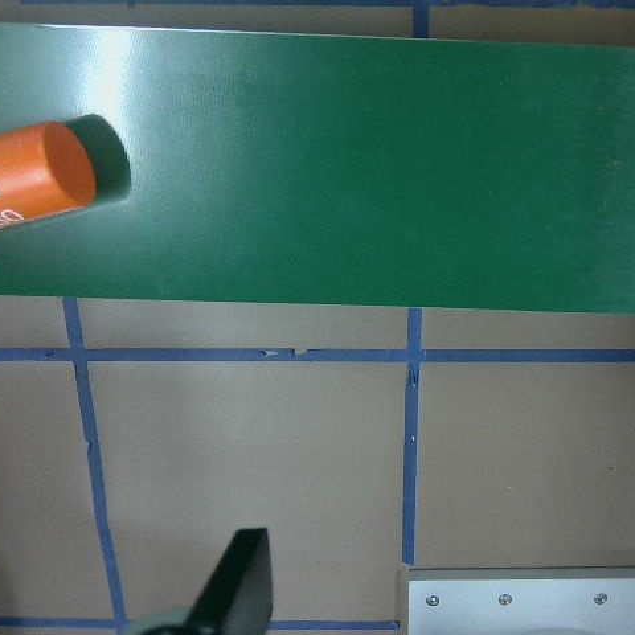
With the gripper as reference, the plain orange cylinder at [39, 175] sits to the left.
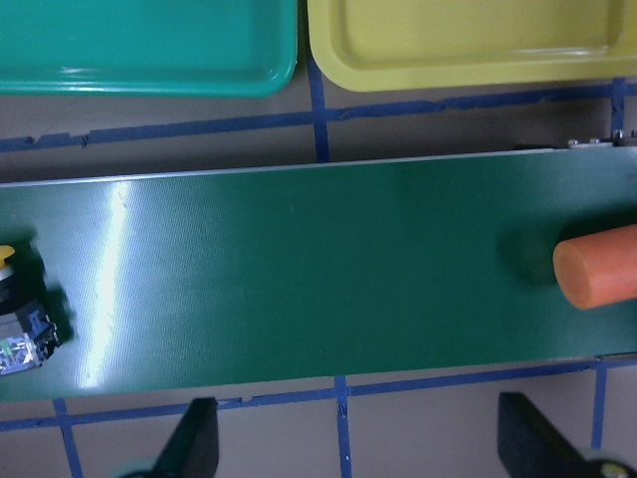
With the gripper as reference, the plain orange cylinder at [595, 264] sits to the right.
